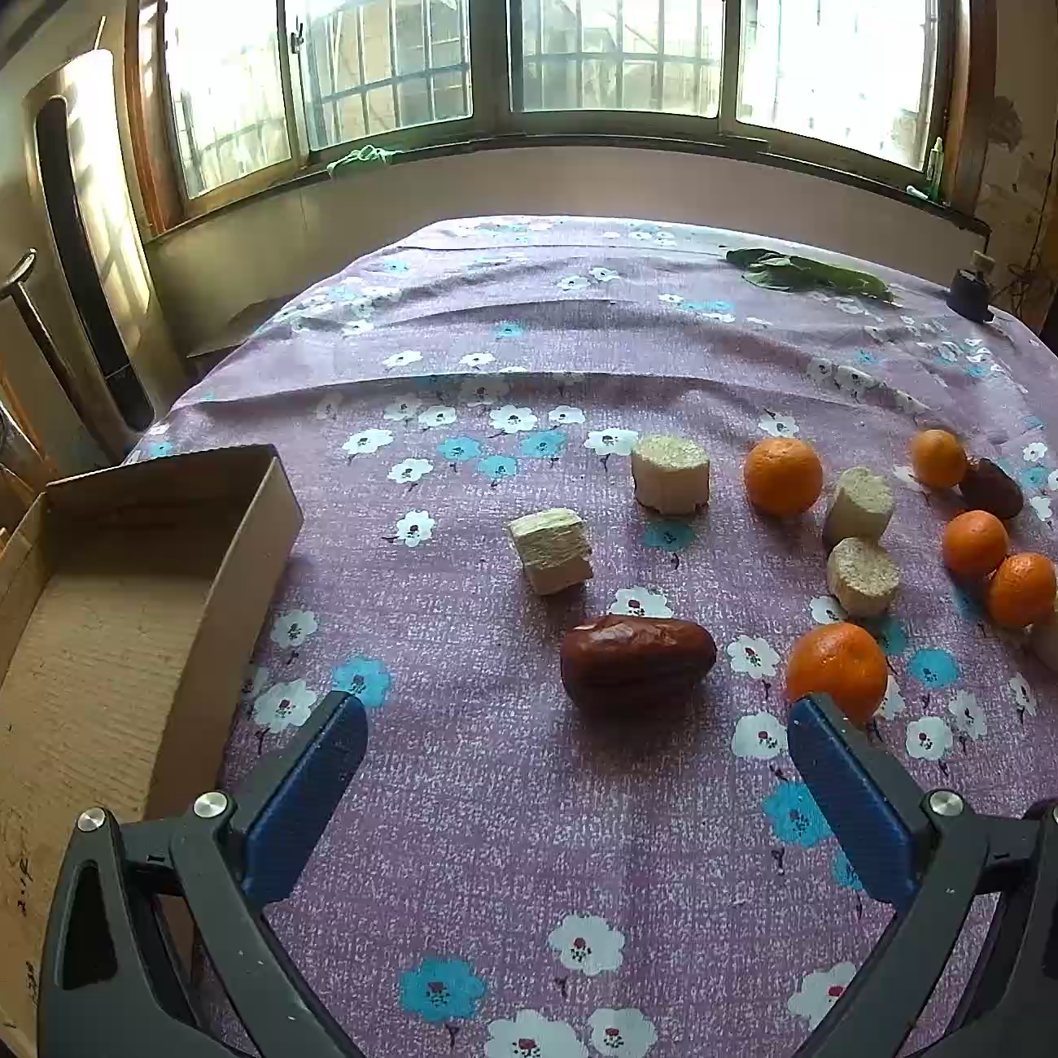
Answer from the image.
So how far away from us is the tangerine in this picture?
(A) 13.1 centimetres
(B) 23.4 centimetres
(C) 41.8 centimetres
(D) 74.7 centimetres

(A) 13.1 centimetres

So how far away from us is the desk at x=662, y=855 in this picture?
(A) 6.4 centimetres
(B) 22.9 centimetres
(C) 12.1 centimetres
(D) 3.4 centimetres

(C) 12.1 centimetres

So how far away from us is the pale cut block in this picture?
(A) 7.8 centimetres
(B) 16.6 centimetres

(B) 16.6 centimetres

